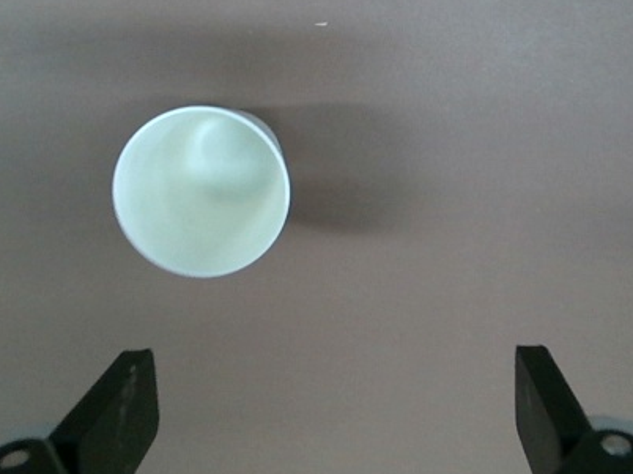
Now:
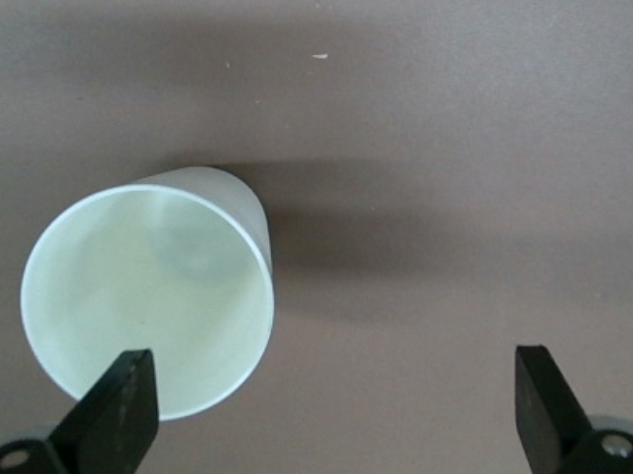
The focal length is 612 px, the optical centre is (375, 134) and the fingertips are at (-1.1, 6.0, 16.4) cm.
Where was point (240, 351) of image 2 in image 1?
[261, 240]
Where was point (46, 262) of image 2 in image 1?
[125, 174]
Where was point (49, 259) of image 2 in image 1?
[127, 172]
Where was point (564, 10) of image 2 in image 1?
out of view
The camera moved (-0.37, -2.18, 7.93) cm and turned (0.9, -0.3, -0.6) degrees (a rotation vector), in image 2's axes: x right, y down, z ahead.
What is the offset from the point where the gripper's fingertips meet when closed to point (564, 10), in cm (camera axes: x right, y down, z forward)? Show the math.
In image 1: out of view, so can't triangulate
Estimated depth ≈ 25.6 cm
Right of the camera = (x - centre x) × depth / focal length = (564 - 375) × 25.6 / 612 = 7.9 cm
Down from the camera = (y - centre y) × depth / focal length = (10 - 134) × 25.6 / 612 = -5.2 cm
From the fingertips = (right, down, depth) - fingertips = (7.9, -5.2, 25.6) - (-1.1, 6.0, 16.4) = (9.0, -11.2, 9.2) cm
Between the fingers? no
